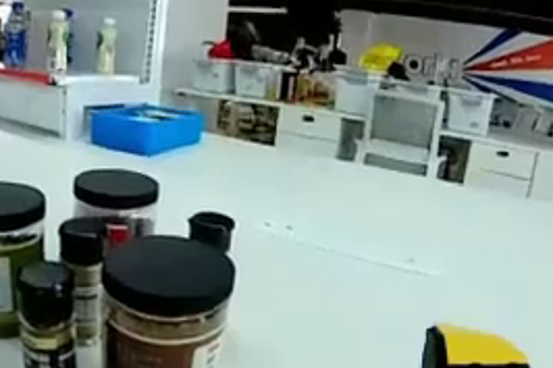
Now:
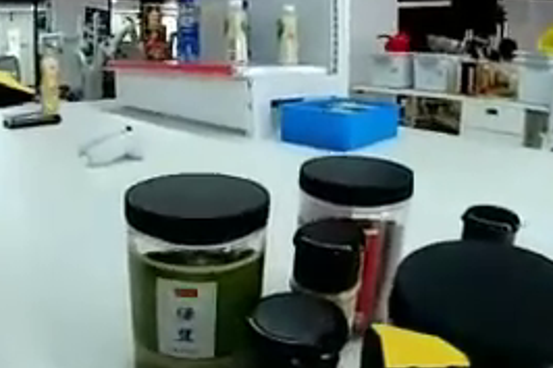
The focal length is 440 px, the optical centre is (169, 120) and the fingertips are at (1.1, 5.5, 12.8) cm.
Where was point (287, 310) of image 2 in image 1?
[44, 270]
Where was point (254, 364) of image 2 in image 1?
[23, 301]
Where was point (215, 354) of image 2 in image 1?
[13, 308]
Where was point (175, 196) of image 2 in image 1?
out of view
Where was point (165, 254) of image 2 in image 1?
out of view
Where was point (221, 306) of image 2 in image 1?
[12, 273]
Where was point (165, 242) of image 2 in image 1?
out of view
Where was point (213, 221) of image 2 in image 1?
[7, 216]
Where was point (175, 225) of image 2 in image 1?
out of view
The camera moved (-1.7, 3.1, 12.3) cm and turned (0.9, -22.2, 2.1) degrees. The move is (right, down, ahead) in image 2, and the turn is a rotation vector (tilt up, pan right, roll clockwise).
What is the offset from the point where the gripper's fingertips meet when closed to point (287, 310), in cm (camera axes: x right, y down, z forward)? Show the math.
Same point in image 1: (44, 270)
Lens distortion: too large to triangulate
Depth ≈ 14.5 cm
Right of the camera ≈ 4.3 cm
Down from the camera ≈ 6.9 cm
Offset = (right, down, depth) − fingertips = (4.3, 6.9, 14.5) − (1.1, 5.5, 12.8) = (3.2, 1.4, 1.7) cm
Would the fingertips close on that exact spot? no
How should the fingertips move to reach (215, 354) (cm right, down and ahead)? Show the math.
Same point in image 1: (13, 308)
Lens distortion: too large to triangulate
Depth ≈ 22.9 cm
Right of the camera ≈ 2.6 cm
Down from the camera ≈ 13.7 cm
Offset = (right, down, depth) − fingertips = (2.6, 13.7, 22.9) − (1.1, 5.5, 12.8) = (1.5, 8.2, 10.1) cm
Would the fingertips close on that exact spot? no
